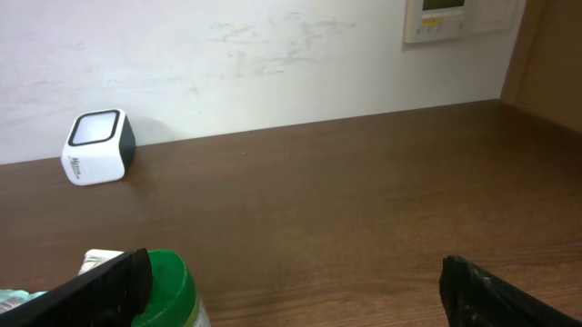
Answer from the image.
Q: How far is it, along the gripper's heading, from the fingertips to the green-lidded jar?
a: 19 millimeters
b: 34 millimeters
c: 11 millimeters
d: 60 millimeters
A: d
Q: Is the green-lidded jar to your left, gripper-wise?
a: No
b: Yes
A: b
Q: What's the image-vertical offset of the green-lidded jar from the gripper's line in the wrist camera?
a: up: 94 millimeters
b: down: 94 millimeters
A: b
